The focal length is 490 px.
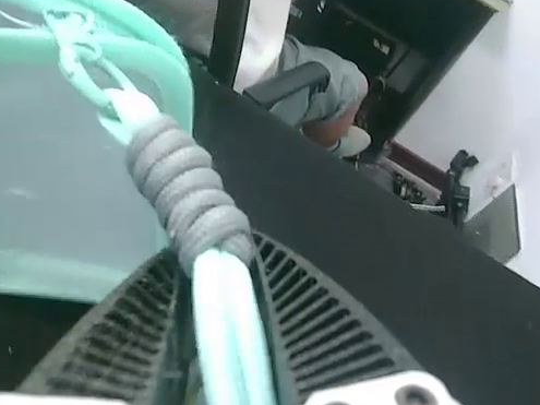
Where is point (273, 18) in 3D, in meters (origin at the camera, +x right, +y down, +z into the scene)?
(0.006, -0.316, 0.833)

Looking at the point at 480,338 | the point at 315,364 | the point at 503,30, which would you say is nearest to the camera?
the point at 315,364

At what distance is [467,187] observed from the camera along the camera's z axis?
2.046 m

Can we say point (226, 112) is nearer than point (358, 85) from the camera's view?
Yes

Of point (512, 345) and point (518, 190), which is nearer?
point (512, 345)

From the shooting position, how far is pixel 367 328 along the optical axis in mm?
96

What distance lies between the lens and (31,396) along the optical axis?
7.6 cm

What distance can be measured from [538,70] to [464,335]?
1.779m

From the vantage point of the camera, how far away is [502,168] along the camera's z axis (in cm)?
188.0

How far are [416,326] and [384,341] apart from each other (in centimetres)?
34.6

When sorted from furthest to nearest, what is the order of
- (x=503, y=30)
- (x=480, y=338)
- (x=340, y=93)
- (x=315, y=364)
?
1. (x=503, y=30)
2. (x=340, y=93)
3. (x=480, y=338)
4. (x=315, y=364)

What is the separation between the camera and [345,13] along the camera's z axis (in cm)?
198.8

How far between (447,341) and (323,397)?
377 mm

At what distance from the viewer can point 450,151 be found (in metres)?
2.224

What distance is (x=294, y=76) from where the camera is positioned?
0.947 meters

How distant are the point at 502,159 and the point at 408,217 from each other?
1.627 meters

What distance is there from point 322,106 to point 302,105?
0.173 metres

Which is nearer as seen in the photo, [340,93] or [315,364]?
[315,364]

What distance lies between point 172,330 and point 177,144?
45mm

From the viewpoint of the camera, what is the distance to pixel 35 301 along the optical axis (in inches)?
11.87

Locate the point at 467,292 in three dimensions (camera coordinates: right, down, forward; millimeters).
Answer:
(182, 82, 467)

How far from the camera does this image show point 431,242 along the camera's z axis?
492 mm

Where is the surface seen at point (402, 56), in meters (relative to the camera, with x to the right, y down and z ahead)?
(0.557, -0.617, 2.070)
